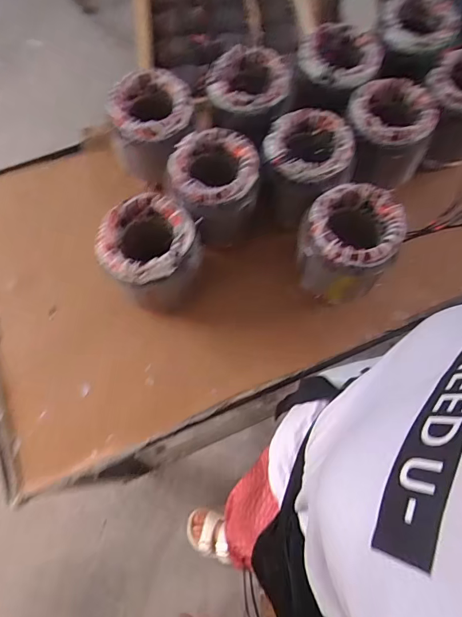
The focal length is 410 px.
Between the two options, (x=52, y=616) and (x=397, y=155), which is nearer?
(x=397, y=155)

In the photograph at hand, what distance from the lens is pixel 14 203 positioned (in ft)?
2.743

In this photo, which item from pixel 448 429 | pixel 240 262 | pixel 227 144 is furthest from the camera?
pixel 240 262

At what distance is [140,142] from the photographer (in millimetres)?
696

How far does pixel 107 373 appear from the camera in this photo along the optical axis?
2.458 feet

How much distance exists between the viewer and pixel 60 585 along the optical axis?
129.9 cm

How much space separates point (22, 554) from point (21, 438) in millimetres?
915

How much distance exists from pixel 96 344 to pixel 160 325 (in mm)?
136

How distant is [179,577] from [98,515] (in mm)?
336

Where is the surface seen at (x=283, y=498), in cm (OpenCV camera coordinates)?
(6.3, 22.7, 48.9)

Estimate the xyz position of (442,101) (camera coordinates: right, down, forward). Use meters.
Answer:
(0.360, -0.352, 0.695)

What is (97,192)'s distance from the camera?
2.921ft

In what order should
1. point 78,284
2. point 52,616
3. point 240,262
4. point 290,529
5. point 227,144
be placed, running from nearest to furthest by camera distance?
point 290,529
point 227,144
point 240,262
point 78,284
point 52,616

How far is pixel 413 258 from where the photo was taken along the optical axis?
2.489ft

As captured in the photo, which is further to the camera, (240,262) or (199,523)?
(199,523)

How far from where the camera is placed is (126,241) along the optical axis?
2.167 feet

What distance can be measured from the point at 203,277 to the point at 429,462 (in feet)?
1.765

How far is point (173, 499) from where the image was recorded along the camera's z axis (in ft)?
4.665

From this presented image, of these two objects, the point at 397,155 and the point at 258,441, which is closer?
the point at 397,155

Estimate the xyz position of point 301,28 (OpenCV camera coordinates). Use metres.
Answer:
(0.350, -1.394, 2.044)

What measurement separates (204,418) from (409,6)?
0.862m

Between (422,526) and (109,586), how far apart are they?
4.718 ft

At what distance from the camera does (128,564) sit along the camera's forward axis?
1.350 meters
